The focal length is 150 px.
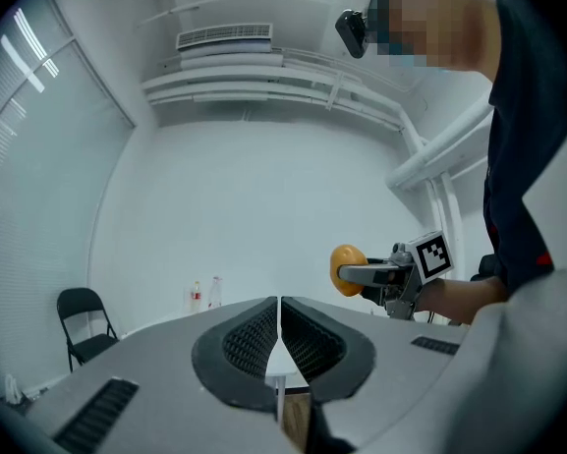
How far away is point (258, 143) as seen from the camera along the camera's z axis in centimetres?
139.9

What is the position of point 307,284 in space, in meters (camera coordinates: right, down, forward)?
(0.188, 0.457, 1.130)

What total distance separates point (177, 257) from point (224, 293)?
493 millimetres

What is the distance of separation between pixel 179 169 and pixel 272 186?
96.9 cm

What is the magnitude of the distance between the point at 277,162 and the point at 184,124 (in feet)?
4.34

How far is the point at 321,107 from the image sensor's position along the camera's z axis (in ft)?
5.52

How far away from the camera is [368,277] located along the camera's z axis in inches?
8.02

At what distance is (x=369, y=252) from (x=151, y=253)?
1.96 meters

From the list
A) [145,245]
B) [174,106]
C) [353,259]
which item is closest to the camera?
[353,259]

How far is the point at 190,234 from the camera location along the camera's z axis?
111.0cm

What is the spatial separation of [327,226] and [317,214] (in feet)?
0.44

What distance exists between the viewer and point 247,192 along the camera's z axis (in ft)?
4.12

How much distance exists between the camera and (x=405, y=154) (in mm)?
1618

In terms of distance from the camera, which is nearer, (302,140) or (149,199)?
(149,199)

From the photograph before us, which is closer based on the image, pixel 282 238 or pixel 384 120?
pixel 282 238

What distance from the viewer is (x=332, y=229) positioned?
1.26m

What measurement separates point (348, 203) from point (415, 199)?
41.72 inches

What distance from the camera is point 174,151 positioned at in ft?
4.19

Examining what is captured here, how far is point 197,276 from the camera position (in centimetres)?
103.8

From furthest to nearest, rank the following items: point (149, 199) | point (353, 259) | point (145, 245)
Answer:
point (149, 199) → point (145, 245) → point (353, 259)

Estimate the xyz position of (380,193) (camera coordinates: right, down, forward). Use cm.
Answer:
(105.8, -36.4, 143.6)

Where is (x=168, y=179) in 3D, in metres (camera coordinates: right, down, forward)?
(-1.135, -0.471, 1.199)

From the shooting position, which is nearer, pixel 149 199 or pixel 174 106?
pixel 149 199
